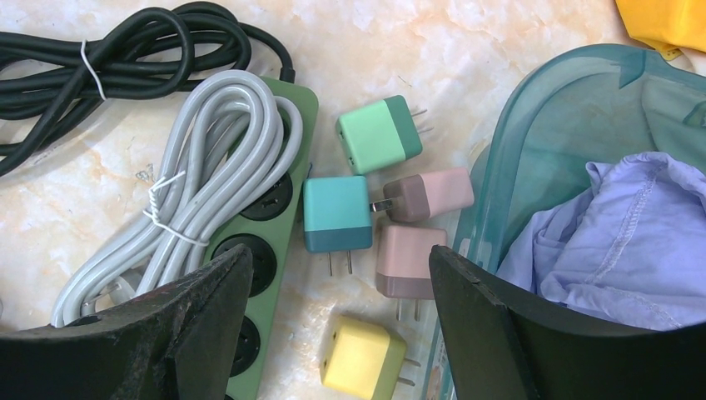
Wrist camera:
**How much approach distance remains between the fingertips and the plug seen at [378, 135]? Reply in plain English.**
9.7 centimetres.

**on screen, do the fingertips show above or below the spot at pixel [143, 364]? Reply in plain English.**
In the image, the fingertips are above the spot at pixel [143, 364].

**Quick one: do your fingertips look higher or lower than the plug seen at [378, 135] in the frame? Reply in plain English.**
In the frame, the fingertips appear lower than the plug seen at [378, 135].

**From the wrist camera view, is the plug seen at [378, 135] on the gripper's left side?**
nope

